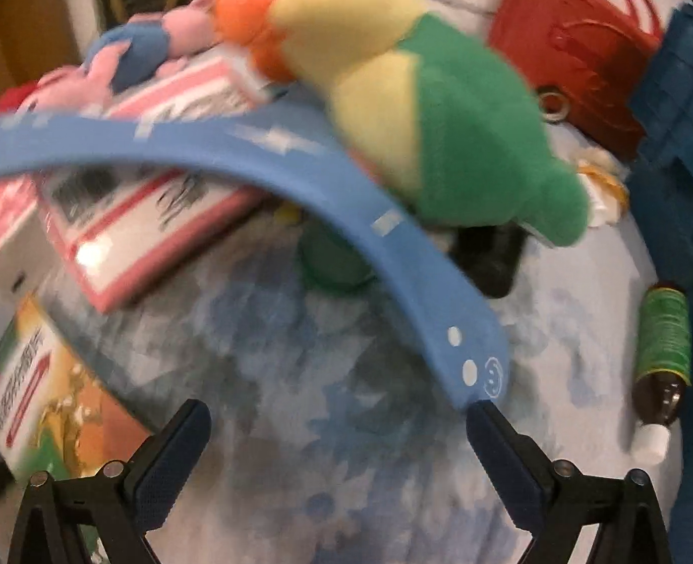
The distance from the camera to the spot at <108, 513> is 3.8 centimetres.
The range from the camera to the spot at <76, 302> is 13.0 centimetres.
Relative to the camera, the spot at <240, 286> sits at a depth of 14.7 centimetres.
The z-distance from the camera to the spot at <514, 118> is 8.9 centimetres.
From the look of it, the spot at <194, 508> is 9.5 centimetres from the camera.
